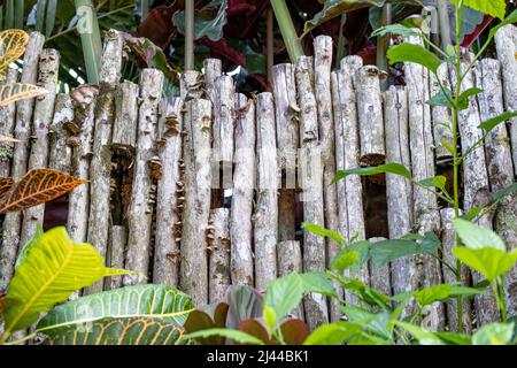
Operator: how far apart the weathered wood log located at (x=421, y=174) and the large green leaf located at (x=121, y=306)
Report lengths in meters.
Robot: 1.15m
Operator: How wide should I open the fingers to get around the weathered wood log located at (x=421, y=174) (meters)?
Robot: 0.06m
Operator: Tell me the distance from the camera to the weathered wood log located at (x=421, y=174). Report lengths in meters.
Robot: 2.86m
